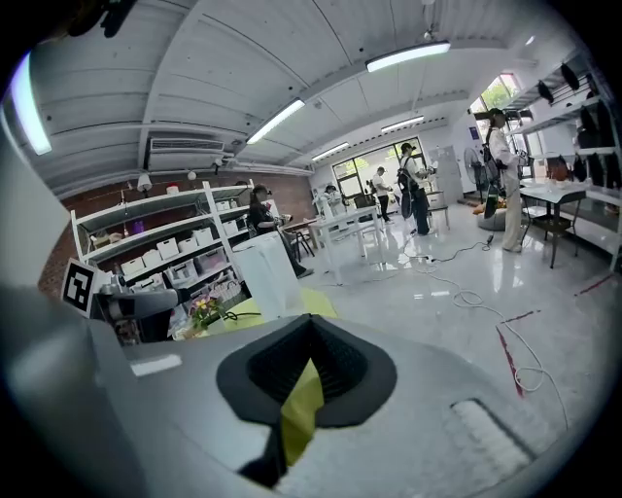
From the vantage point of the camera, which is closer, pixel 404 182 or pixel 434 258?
pixel 434 258

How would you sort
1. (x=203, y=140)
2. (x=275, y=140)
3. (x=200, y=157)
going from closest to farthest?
(x=203, y=140) → (x=200, y=157) → (x=275, y=140)

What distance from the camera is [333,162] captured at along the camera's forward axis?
15.140 feet

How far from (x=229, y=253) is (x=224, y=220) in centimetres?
83.1

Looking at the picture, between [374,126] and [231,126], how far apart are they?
3483 mm

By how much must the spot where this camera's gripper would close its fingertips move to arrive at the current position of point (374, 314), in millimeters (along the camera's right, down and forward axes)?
(512, 502, 967)

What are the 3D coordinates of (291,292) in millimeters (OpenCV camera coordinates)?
(-48, 105, 324)

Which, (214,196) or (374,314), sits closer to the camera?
(374,314)

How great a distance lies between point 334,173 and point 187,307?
5.19m

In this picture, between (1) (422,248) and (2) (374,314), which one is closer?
(2) (374,314)

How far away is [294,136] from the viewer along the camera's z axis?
300.5 centimetres

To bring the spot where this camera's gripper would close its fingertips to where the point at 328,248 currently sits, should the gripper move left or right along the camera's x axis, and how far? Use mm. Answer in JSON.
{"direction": "right", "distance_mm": 192}

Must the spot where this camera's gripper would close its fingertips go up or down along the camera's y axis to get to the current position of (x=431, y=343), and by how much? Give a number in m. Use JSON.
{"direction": "down", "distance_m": 0.533}

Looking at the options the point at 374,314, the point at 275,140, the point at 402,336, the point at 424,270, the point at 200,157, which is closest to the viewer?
the point at 402,336

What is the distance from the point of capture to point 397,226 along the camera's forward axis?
318.5 centimetres

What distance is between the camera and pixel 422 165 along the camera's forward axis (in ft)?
12.40

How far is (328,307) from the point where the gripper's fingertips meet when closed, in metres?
0.32

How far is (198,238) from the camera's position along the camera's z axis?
180.7cm

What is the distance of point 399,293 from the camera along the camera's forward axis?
3.906ft

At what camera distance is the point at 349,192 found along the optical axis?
4.68 meters

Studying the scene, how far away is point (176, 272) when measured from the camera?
149.7cm

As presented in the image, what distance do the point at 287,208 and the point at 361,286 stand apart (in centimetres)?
351.2

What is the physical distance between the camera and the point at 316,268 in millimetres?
2404

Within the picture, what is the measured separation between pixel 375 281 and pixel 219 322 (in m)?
1.50

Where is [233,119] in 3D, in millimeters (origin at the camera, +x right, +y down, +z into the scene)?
(-1274, -2064, 1780)

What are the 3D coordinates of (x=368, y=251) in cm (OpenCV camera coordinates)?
(94.8, 9.1, 236.5)

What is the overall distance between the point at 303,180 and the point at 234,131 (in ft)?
11.08
